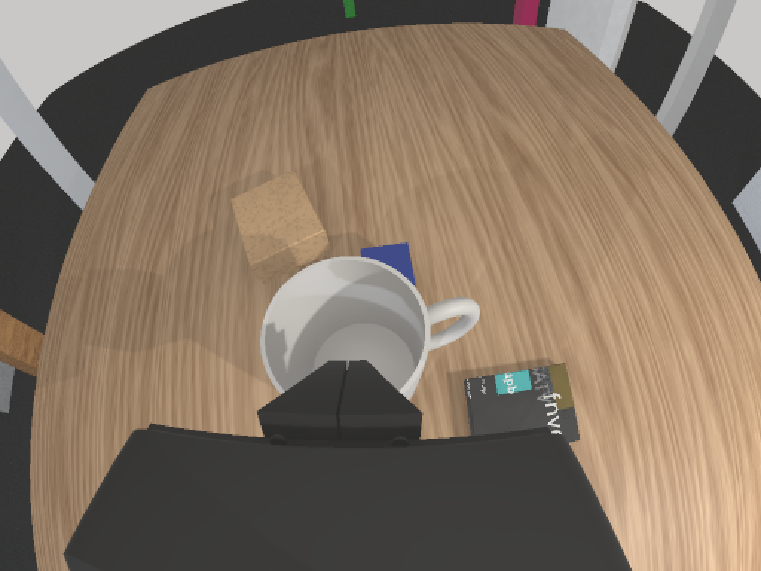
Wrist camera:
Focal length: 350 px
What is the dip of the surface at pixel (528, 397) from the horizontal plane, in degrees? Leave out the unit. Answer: 0
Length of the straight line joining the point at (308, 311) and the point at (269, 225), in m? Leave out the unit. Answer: 0.100
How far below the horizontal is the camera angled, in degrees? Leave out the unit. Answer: 62
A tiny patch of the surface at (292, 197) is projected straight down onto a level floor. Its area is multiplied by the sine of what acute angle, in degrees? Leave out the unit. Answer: 90
